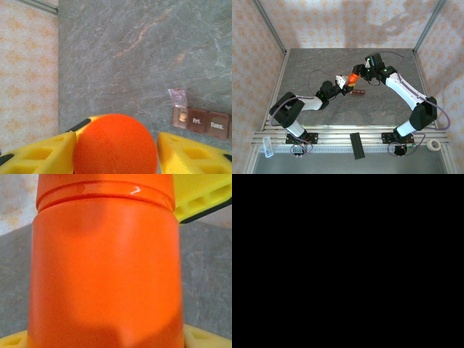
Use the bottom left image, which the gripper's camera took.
Guess how far the orange bottle at <104, 287> is from the lens.
60 millimetres
Please compute the straight-line distance between the surface at <178, 334> and the surface at <44, 254>.
46 millimetres
does the surface at <6, 344> sit further than 100 millimetres away from the lens
Return a boolean.
False
Find the difference in distance from the camera, the surface at <219, 281> versus the surface at <44, 254>.
337 millimetres
